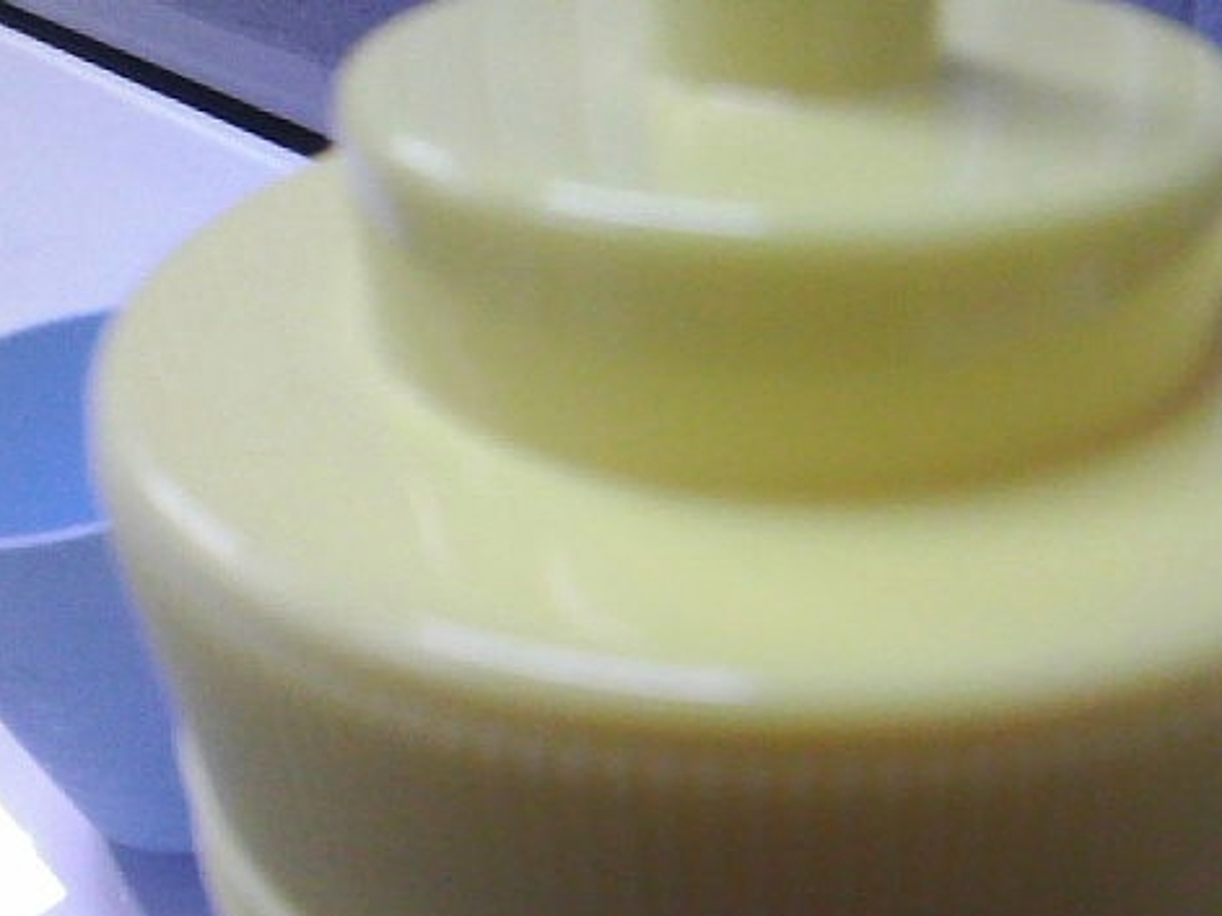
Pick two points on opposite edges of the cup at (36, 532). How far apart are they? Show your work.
Real span ≈ 8.7 cm
Endpoints: (4, 339), (83, 812)
Span in pixels = √((83 − 4)² + (812 − 339)²) = 480 px
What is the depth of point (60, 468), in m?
0.238
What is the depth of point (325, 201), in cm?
9.4
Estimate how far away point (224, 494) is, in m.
0.068
